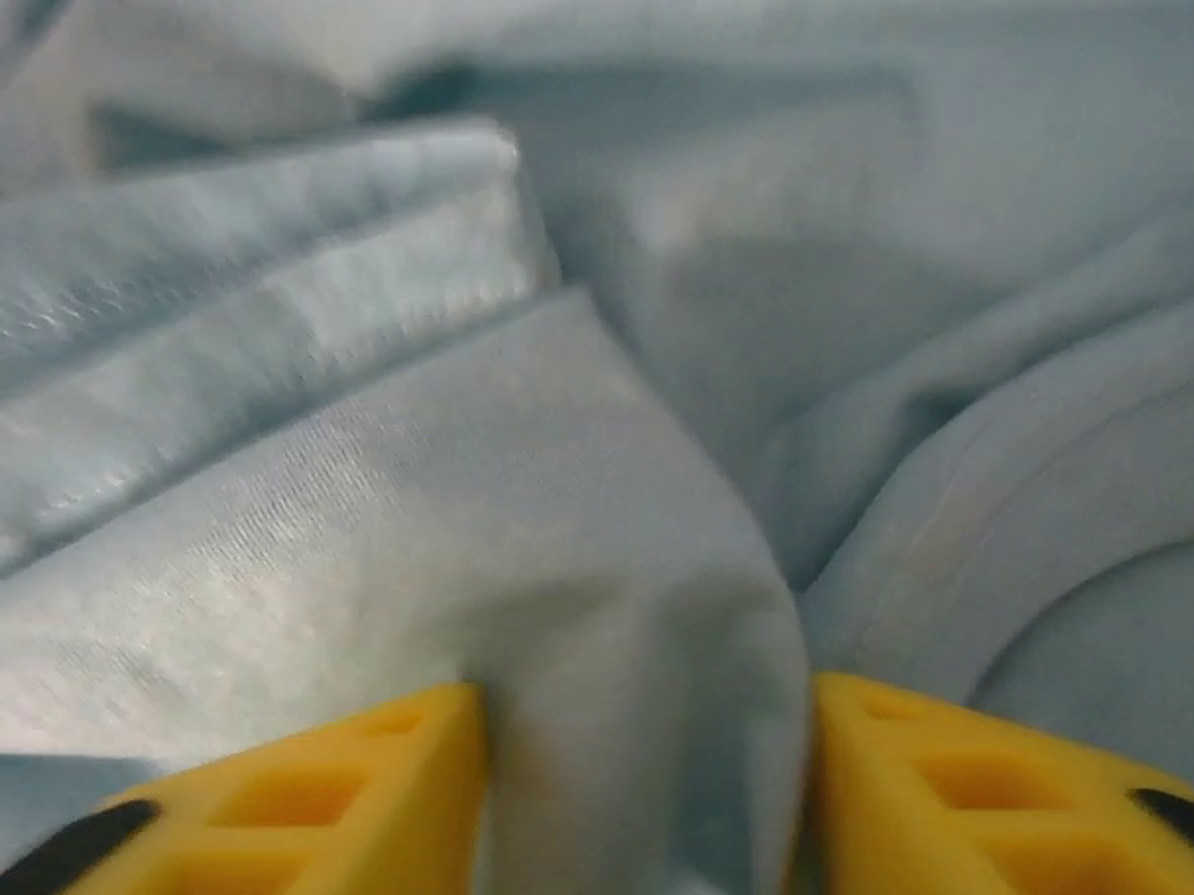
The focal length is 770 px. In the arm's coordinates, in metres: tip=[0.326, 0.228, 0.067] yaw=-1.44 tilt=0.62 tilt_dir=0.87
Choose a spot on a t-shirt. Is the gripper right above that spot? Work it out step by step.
T-shirt: at (630, 600)
Where the gripper would land: (640, 714)
Error right in the image ≈ 0.003 m
Error up in the image ≈ 0.016 m
Image right, in the arm's axes = (cos(yaw), sin(yaw)) = (cos(-1.44), sin(-1.44)) = (0.130, -0.991)
Image up, in the arm's axes = (-sin(yaw), cos(yaw)) = (0.991, 0.130)
Move = error right × image right + error up × image up = 0.003 × (0.130, -0.991) + 0.016 × (0.991, 0.130) = (0.016, -0.001) m
Goal = tip + move = (0.326, 0.228) + (0.016, -0.001) = (0.342, 0.227) m
Distance to move = √(0.016² + (-0.001)²) = 0.016 m
Lined up (within 0.02 m)? 0.016 < 0.02, so yes
